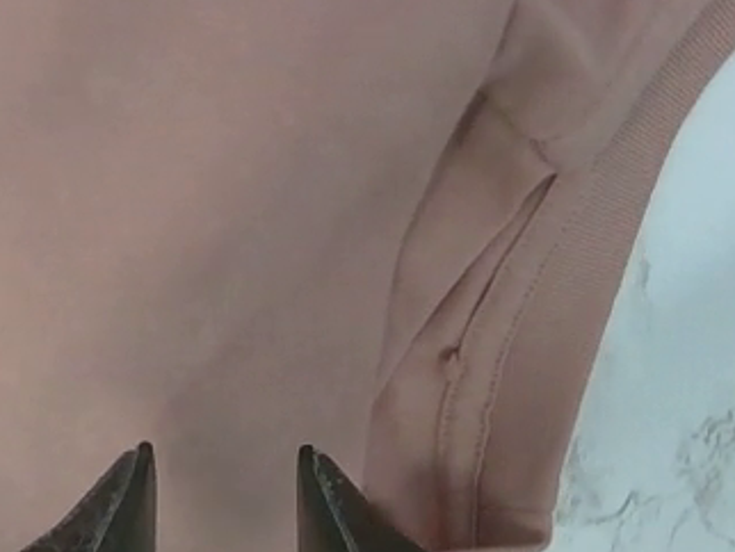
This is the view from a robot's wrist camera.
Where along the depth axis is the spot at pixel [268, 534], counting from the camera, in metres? 0.189 m
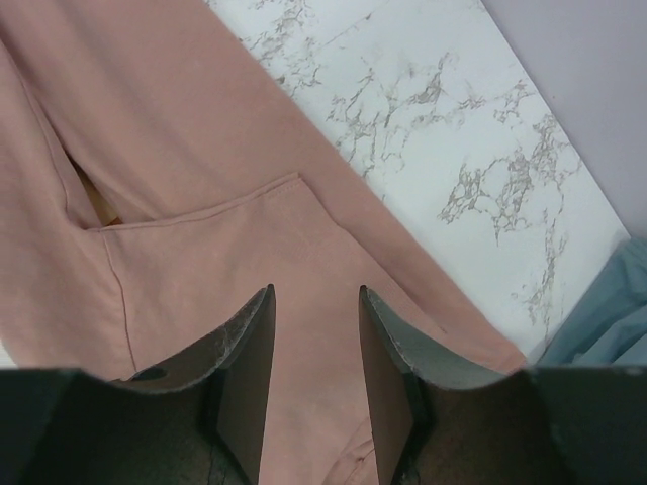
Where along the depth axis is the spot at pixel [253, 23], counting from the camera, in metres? 0.265 m
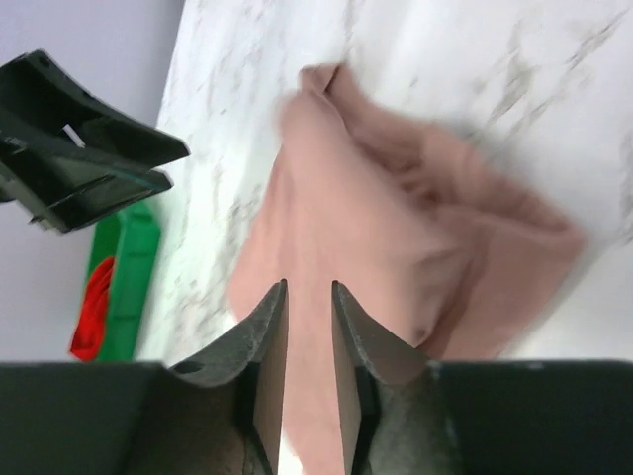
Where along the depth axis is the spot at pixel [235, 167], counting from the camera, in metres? 0.451 m
